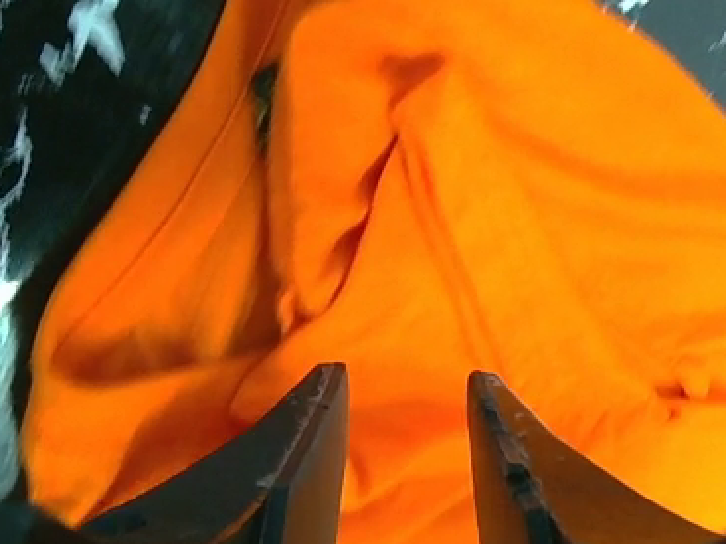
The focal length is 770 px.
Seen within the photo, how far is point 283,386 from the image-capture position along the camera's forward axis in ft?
0.64

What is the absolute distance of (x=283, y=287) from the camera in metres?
0.19

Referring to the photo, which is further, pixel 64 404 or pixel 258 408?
pixel 258 408

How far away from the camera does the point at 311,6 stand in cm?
15.9

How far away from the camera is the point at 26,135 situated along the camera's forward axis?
0.16 m

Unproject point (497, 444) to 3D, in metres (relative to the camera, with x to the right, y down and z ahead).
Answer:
(0.018, 0.023, 0.100)

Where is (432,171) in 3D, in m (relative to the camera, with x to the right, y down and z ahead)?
(0.017, -0.024, 0.186)

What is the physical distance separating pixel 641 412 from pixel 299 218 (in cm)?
18.1

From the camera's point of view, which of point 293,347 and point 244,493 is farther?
point 293,347

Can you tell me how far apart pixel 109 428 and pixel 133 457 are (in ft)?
0.04

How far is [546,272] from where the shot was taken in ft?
0.74

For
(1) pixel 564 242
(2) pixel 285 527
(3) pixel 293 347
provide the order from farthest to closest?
(1) pixel 564 242
(3) pixel 293 347
(2) pixel 285 527

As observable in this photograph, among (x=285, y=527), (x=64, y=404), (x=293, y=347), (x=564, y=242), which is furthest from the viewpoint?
(x=564, y=242)

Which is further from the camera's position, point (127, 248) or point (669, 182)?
point (669, 182)

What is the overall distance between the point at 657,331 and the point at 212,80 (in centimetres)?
20.6

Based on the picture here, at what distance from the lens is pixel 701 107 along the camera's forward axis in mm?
258

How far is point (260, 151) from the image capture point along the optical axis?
18.1cm

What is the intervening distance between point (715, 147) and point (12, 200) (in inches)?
9.05

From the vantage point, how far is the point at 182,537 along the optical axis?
69mm

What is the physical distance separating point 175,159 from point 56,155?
24 mm

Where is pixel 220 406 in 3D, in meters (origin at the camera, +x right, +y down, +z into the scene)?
(-0.035, 0.033, 0.192)

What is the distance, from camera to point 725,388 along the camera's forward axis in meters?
0.36

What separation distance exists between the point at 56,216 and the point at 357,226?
67mm
